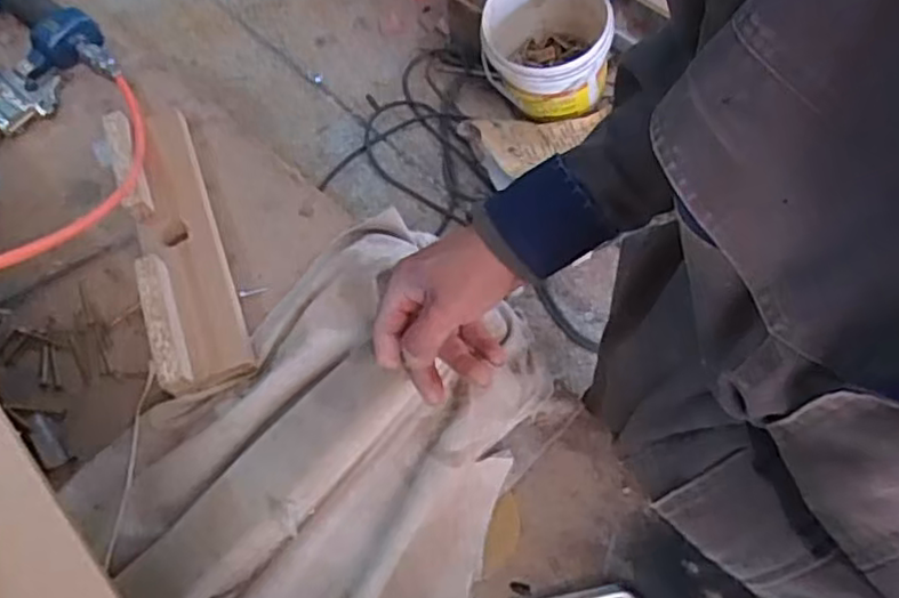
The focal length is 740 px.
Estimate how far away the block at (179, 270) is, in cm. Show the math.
Opposite edges: (150, 112), (210, 392)
True span: about 25.9 cm
Apparent span = sqrt((210 - 150)^2 + (392 - 112)^2) = 286 px
Depth = focal length * true span / apparent span = 740 * 25.9 / 286 = 67.0 cm
